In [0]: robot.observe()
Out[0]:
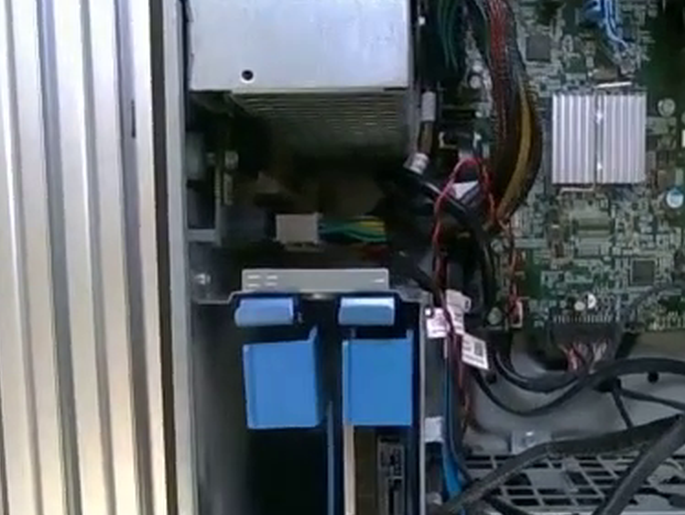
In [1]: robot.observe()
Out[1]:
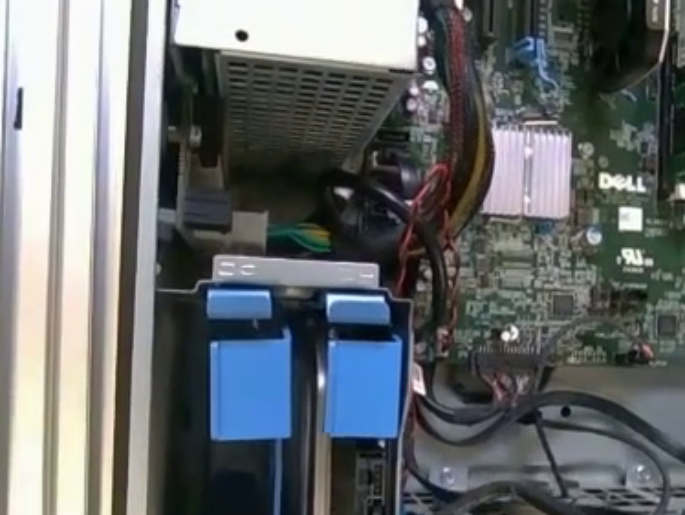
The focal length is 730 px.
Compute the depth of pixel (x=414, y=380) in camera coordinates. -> 321 mm
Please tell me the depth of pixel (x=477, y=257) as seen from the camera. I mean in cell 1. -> 342 mm
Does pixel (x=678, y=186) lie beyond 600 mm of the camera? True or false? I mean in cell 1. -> false
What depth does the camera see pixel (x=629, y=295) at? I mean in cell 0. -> 339 mm
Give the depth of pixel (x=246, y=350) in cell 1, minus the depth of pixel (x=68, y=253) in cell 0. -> -194 mm
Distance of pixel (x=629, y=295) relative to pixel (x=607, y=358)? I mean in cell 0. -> 32 mm
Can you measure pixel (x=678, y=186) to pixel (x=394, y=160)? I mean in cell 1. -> 142 mm
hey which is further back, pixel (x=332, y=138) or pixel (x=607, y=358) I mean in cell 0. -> pixel (x=607, y=358)
